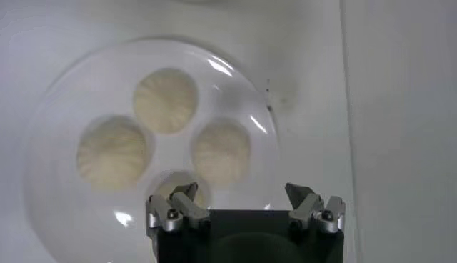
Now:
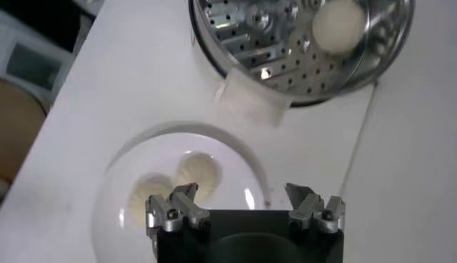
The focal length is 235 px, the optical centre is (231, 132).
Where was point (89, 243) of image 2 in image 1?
[42, 245]
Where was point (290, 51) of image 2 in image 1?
out of view
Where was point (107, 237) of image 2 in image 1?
[64, 226]
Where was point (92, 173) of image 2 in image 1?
[7, 146]
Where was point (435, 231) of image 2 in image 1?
out of view
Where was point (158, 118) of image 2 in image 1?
[79, 42]
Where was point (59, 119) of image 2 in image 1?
out of view
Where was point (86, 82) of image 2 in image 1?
out of view
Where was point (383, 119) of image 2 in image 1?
out of view
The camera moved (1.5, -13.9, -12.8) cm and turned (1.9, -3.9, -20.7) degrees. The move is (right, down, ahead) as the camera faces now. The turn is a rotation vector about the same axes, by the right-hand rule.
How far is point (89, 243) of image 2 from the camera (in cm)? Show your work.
In image 1: (42, 245)
Lens distortion: small
With the camera's turn undone = (42, 245) rotated by (-1.9, 3.9, 20.7) degrees = (38, 179)
Shift in y = 179 - 243 = -64 px
Pixels from centre = 179 - 132 = 47 px
Depth = (focal length * move down - pixels from centre * move ahead) / shift = (235 * (-13.9) - 47 * (-12.8)) / (-64) = (-3266.5 - (-601.6)) / (-64) = -2664.9 / (-64) = 41.6 cm
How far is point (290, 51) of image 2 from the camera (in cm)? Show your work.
In image 1: out of view, so can't triangulate
Depth by eye ~ 34.8 cm
